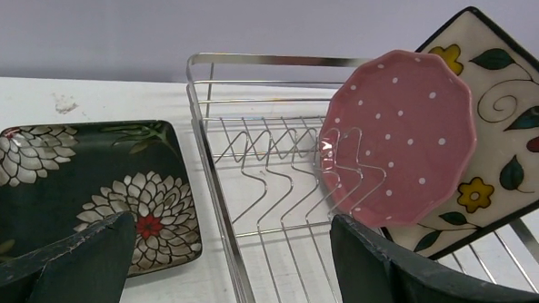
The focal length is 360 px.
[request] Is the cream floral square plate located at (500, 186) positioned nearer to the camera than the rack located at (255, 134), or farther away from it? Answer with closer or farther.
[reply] closer
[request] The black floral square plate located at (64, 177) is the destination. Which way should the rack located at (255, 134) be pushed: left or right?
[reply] left
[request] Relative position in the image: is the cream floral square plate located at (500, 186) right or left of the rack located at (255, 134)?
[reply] right
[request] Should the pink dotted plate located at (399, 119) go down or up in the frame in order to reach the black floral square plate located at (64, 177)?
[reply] down
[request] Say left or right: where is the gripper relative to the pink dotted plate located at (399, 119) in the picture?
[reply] left
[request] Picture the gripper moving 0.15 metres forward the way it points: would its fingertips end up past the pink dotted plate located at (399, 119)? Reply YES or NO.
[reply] NO
